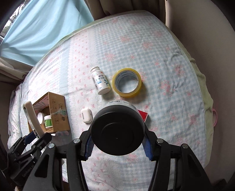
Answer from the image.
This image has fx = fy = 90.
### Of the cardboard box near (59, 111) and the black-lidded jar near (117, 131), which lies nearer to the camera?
black-lidded jar

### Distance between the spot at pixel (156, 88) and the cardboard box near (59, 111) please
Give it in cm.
38.7

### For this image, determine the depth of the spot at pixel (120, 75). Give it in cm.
30.9

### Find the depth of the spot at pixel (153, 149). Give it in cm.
6.6

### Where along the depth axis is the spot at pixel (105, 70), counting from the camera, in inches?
14.3

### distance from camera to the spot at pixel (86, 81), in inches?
14.5

